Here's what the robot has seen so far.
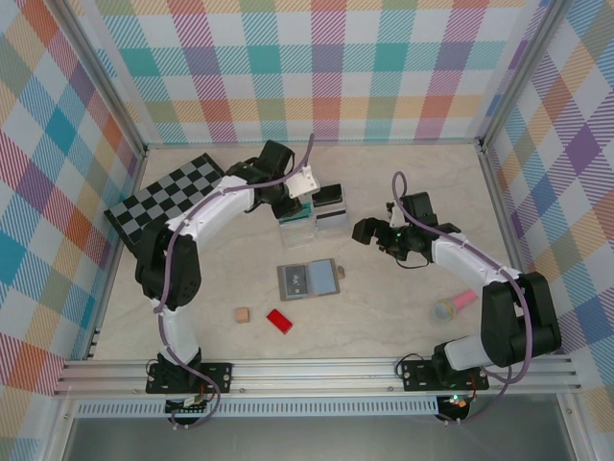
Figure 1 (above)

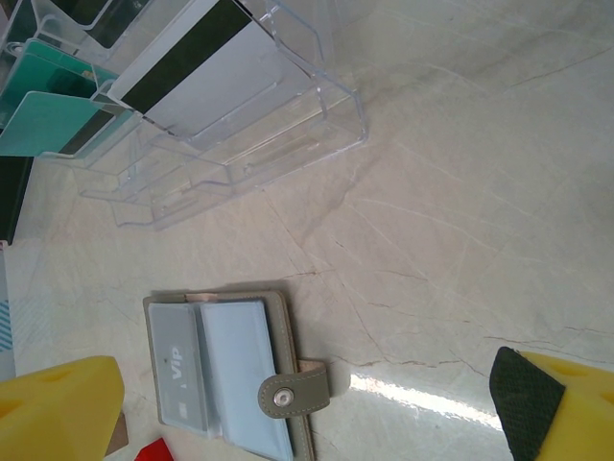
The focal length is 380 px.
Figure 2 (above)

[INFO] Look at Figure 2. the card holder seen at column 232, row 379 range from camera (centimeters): 24.1
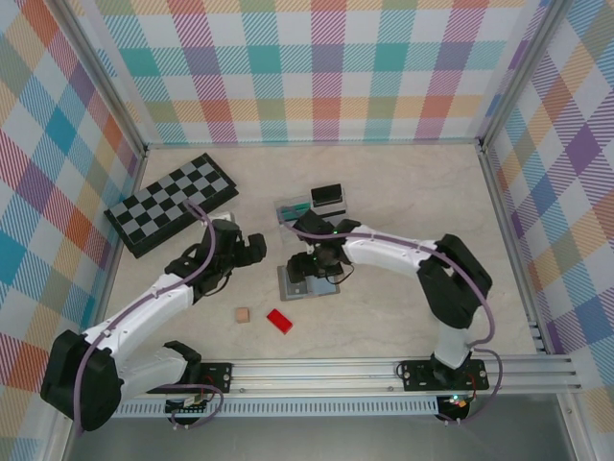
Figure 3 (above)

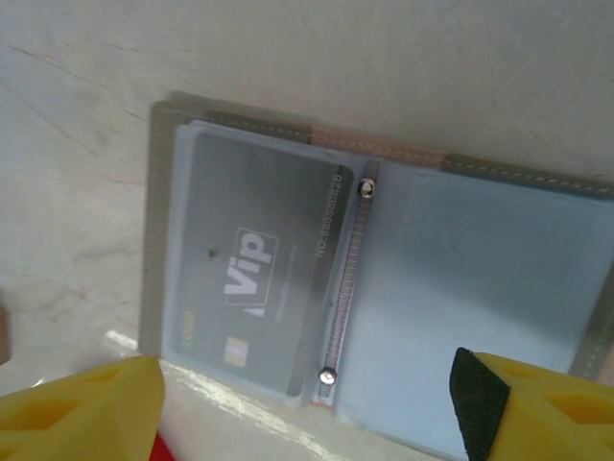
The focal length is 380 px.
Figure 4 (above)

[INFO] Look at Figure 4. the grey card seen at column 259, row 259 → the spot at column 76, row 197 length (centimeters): 9.2
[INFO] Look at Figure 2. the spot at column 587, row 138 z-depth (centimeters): 12.6
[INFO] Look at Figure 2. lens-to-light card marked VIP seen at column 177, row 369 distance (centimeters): 27.5
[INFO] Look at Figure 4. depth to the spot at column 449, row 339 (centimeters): 12.6
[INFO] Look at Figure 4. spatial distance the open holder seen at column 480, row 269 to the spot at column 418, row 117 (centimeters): 5.2
